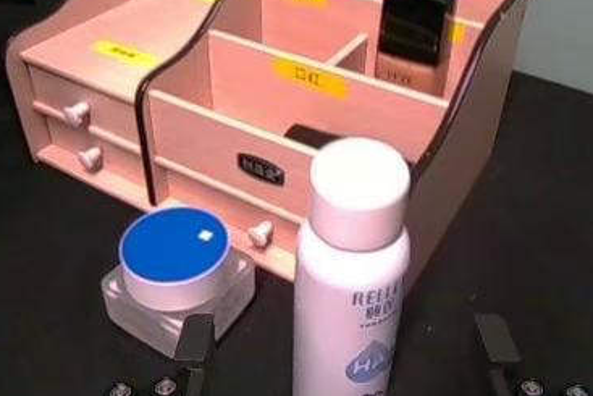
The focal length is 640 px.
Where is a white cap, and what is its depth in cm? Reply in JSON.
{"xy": [359, 175], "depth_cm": 22.3}
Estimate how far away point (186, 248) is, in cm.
31.1
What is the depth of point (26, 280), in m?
0.360
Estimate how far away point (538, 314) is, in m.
0.350
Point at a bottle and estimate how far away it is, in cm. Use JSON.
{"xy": [353, 243], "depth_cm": 22.3}
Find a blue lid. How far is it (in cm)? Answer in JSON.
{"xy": [173, 244], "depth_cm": 31.3}
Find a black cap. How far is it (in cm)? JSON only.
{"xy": [417, 2], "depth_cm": 34.6}
